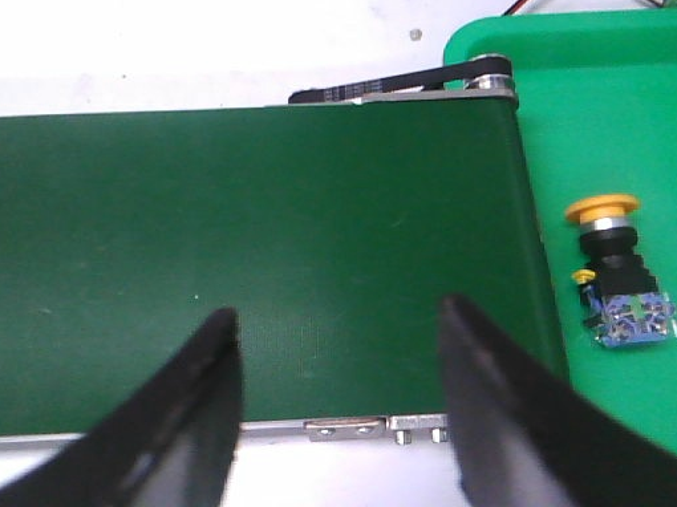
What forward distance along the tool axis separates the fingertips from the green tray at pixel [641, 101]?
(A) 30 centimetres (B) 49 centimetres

A

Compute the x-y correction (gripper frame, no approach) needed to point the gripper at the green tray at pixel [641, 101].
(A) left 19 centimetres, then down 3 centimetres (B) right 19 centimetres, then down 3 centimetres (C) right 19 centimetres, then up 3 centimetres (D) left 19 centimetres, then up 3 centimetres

B

